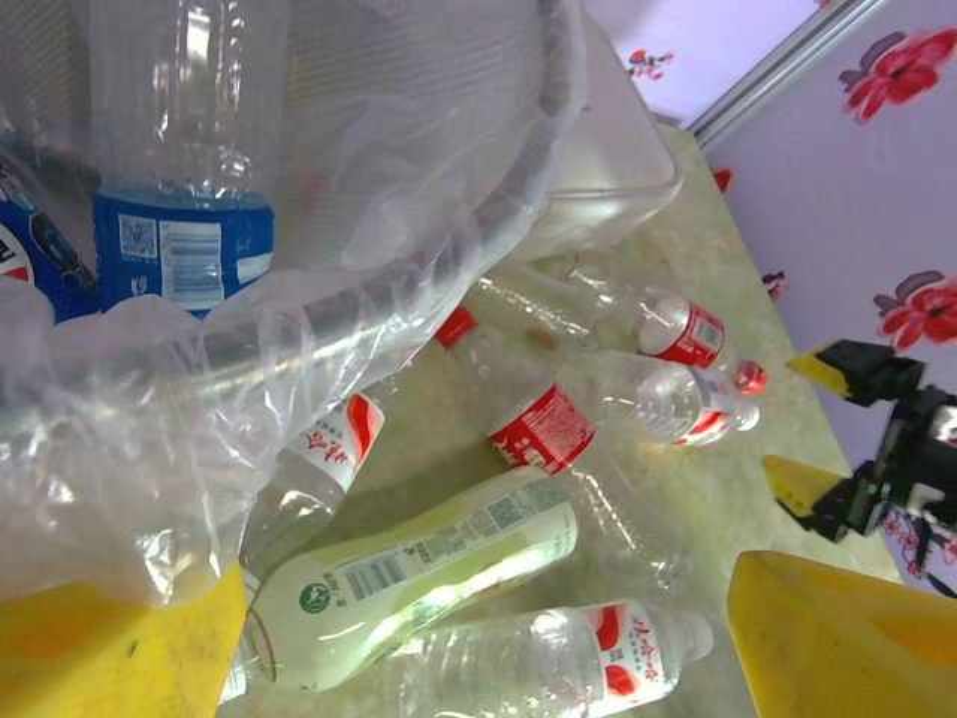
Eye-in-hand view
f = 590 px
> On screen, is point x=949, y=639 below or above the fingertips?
below
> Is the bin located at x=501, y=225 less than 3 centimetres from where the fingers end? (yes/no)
no
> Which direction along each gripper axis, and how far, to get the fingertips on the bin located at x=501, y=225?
right 0.2 centimetres, up 4.2 centimetres, forward 3.5 centimetres
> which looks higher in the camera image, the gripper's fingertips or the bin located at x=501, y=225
the bin located at x=501, y=225
